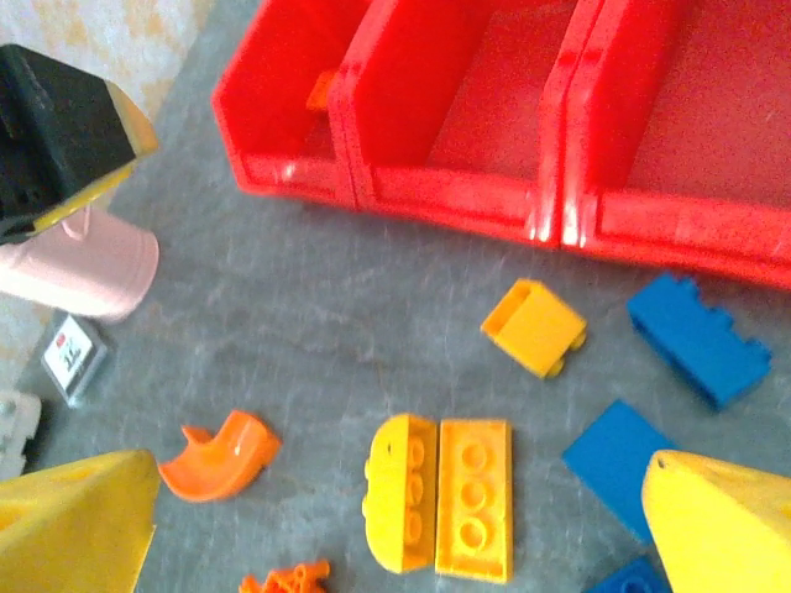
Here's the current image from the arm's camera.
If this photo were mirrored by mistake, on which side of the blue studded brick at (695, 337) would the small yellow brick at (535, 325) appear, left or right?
right

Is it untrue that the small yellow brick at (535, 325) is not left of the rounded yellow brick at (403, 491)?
no

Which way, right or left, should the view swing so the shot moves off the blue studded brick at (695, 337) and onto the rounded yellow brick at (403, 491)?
left

